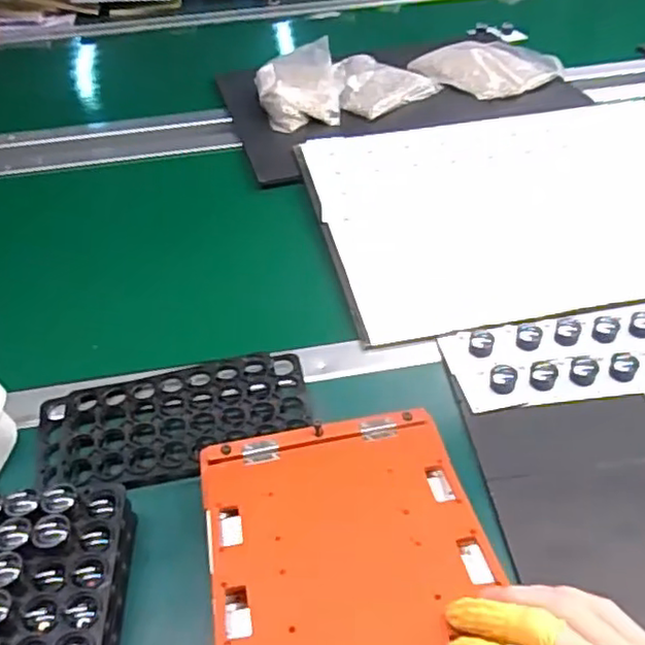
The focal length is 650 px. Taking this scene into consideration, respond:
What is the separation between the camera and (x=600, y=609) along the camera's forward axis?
31.1cm

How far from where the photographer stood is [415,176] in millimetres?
762

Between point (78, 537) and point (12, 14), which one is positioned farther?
point (12, 14)

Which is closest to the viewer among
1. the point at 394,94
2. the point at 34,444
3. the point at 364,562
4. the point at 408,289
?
the point at 364,562

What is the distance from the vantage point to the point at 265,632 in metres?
0.344

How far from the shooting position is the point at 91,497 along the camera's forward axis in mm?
436

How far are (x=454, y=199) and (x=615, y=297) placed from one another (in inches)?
8.25

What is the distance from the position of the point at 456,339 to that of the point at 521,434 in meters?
0.109

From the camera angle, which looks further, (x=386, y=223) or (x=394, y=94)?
(x=394, y=94)

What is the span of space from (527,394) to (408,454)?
0.450 ft

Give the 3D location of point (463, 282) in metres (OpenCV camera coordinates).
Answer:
(0.140, -0.040, 0.649)

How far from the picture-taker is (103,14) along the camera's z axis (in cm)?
128.2

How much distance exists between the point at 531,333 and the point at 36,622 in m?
0.425

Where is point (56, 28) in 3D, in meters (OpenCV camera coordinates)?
(-0.518, -0.572, 1.267)

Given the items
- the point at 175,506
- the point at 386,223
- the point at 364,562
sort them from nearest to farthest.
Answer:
1. the point at 364,562
2. the point at 175,506
3. the point at 386,223

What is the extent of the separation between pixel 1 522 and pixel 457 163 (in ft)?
1.975

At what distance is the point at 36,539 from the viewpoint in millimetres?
405

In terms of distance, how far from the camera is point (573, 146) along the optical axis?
793mm

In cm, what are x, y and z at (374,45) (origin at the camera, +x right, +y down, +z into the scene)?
(11.0, -58.7, 138.2)

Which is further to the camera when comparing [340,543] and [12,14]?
[12,14]

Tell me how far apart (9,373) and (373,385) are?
666 millimetres

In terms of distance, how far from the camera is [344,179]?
76.2 centimetres

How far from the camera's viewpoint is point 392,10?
136.8 cm
